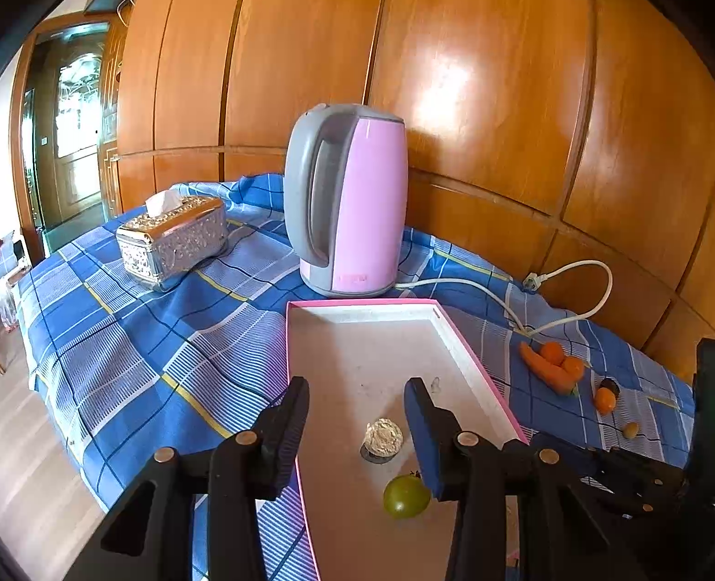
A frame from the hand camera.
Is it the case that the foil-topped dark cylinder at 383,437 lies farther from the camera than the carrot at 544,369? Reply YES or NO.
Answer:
NO
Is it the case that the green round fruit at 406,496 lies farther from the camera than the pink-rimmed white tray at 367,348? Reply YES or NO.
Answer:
NO
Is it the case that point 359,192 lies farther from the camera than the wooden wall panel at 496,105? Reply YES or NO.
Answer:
NO
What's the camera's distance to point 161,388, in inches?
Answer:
8 in
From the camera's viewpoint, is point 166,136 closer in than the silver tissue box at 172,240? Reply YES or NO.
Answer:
NO
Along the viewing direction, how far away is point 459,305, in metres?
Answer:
0.40 m
